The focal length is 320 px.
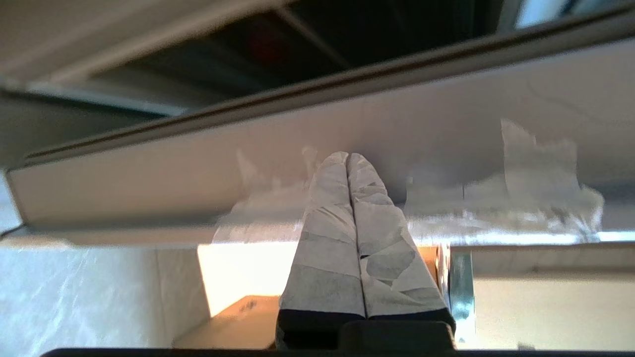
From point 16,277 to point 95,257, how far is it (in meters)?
0.198

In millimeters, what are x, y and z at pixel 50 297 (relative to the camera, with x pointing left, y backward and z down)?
(745, -899, 318)

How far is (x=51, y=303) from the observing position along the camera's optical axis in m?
0.899

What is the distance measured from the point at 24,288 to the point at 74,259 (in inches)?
5.23

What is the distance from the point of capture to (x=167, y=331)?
118.5 centimetres

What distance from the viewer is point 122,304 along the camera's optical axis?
3.494ft

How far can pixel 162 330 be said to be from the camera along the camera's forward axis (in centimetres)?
116.6

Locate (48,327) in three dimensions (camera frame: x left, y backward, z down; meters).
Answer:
(0.736, -0.883, 0.396)

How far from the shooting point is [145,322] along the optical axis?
44.03 inches

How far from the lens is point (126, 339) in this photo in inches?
41.49

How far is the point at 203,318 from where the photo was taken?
133.5cm

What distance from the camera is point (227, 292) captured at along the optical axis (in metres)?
1.486

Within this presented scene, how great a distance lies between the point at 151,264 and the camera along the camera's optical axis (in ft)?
3.882

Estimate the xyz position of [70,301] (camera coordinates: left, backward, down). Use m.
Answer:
(0.721, -0.938, 0.345)
